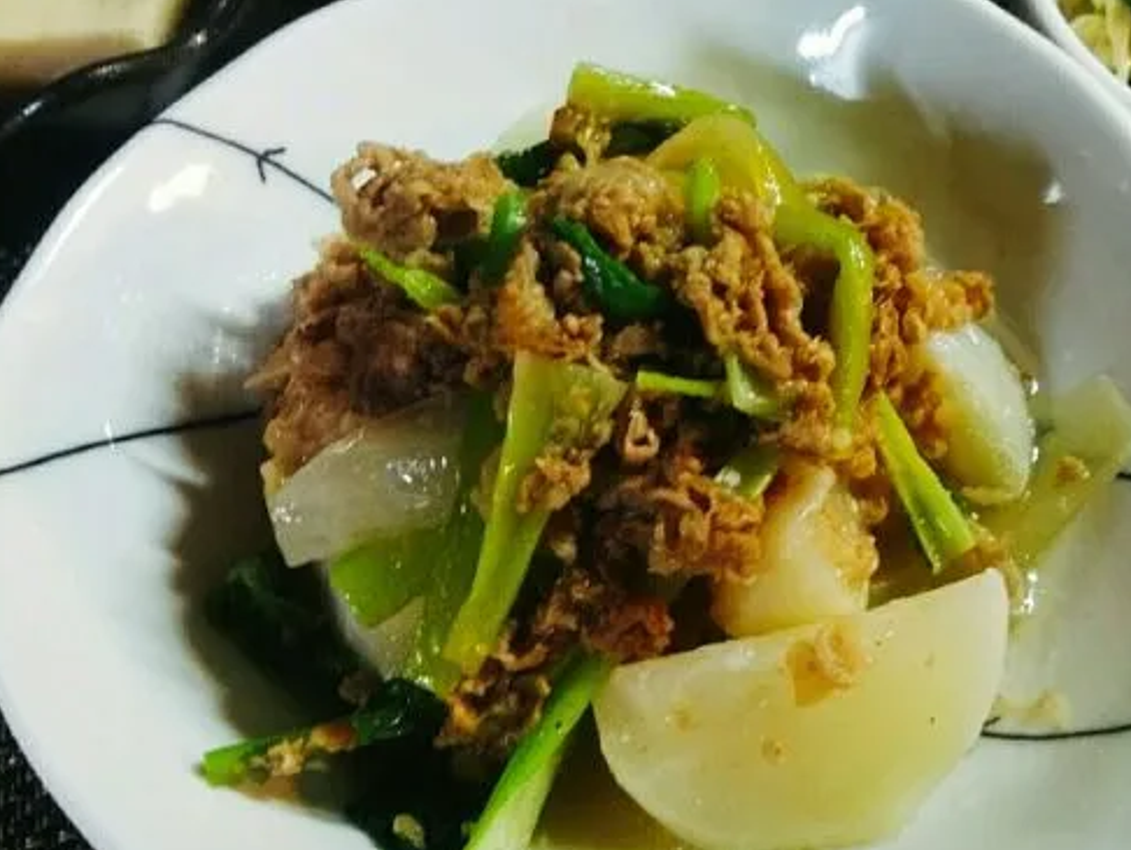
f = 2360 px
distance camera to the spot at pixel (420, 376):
0.350 m
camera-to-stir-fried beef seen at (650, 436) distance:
0.335 m
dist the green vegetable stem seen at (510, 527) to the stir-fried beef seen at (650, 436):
0.023 m
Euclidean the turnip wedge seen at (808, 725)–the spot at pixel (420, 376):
0.077 m
